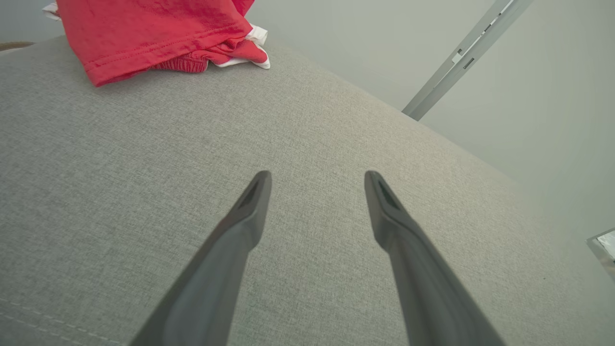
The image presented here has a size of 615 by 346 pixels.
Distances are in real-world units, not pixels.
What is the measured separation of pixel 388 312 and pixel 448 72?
74.9 centimetres

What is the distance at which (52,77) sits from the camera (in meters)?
0.195

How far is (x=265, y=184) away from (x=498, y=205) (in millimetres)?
449

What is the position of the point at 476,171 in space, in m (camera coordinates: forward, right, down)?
(0.444, 0.324, 0.013)

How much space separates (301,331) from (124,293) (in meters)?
0.119

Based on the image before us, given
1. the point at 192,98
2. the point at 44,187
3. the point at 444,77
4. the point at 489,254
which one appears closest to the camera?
the point at 44,187

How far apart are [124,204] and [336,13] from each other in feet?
2.329

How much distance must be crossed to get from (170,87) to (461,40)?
0.756 meters

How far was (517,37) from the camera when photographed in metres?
0.616

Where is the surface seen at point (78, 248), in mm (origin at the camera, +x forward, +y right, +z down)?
(140, -143, 52)

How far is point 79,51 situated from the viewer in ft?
0.598

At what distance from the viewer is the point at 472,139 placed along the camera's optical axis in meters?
0.828

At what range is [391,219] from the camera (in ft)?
0.258

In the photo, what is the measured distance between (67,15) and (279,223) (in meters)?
0.243

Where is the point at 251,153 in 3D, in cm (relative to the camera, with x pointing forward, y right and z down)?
(22.9, -5.5, -1.2)

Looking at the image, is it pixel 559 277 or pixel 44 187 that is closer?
pixel 44 187

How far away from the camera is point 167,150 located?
19.6cm

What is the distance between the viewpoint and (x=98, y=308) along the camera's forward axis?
0.437 ft

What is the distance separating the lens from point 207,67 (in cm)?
28.7

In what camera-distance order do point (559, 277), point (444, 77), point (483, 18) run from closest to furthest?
point (559, 277)
point (483, 18)
point (444, 77)

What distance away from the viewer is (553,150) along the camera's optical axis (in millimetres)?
787

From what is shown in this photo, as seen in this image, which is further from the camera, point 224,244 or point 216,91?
point 216,91
